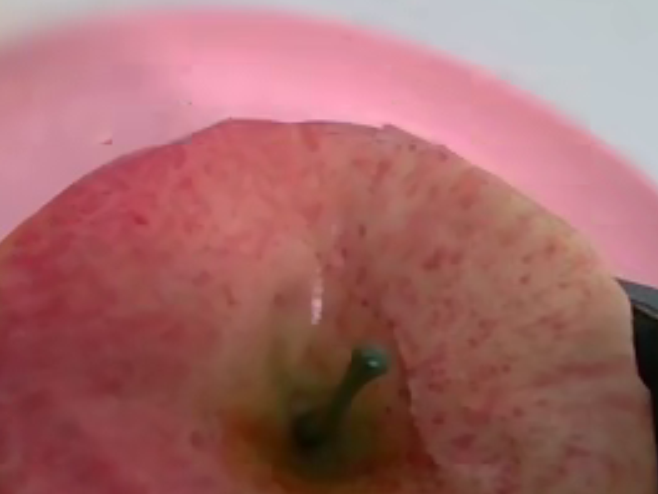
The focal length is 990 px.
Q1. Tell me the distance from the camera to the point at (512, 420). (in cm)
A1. around 8.2cm

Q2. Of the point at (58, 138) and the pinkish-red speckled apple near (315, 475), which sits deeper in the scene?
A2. the point at (58, 138)

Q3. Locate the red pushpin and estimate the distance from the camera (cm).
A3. not in view

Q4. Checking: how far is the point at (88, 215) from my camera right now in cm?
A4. around 8.9cm

